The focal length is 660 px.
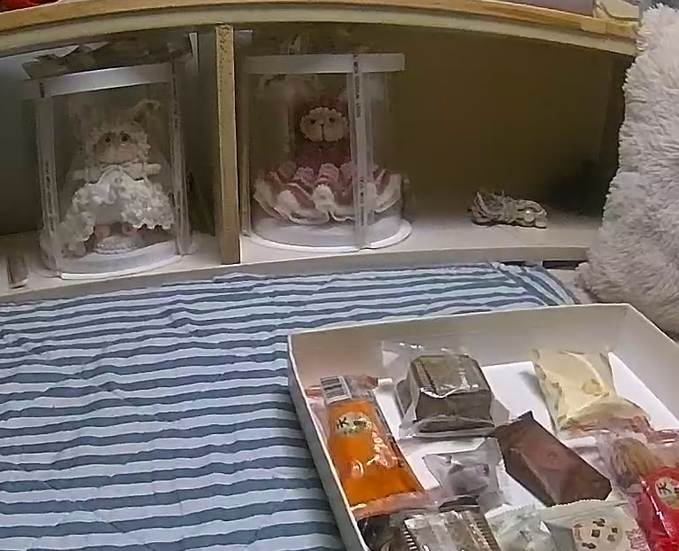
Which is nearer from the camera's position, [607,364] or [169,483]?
[169,483]

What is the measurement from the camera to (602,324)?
57.4 cm

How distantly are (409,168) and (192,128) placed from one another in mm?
369

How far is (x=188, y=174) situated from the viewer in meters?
0.73

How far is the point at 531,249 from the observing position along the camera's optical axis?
2.566 feet

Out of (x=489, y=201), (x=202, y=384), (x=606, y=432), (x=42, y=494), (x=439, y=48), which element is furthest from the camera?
(x=439, y=48)

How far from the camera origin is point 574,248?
0.80 m

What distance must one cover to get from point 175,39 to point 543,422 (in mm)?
530

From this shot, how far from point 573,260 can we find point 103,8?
0.62m

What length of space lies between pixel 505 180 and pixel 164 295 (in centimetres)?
60.5

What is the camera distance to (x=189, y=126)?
0.70 meters

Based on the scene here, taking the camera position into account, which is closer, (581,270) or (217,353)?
(217,353)

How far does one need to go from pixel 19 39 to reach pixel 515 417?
54.8 cm

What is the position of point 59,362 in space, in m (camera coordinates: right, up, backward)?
(-0.231, -0.065, -0.511)

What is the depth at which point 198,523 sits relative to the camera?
0.37m

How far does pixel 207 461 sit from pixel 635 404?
33.4 cm

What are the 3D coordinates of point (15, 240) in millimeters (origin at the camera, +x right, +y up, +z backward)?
(-417, 63, -796)

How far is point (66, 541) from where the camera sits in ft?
1.12

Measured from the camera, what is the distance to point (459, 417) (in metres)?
0.45

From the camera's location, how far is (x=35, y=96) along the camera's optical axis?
0.61 meters

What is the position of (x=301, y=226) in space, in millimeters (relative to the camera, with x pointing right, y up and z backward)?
(-42, 56, -746)

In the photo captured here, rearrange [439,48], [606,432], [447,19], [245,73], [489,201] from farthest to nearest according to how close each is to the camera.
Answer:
[439,48] > [489,201] > [245,73] > [447,19] > [606,432]

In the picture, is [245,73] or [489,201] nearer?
[245,73]
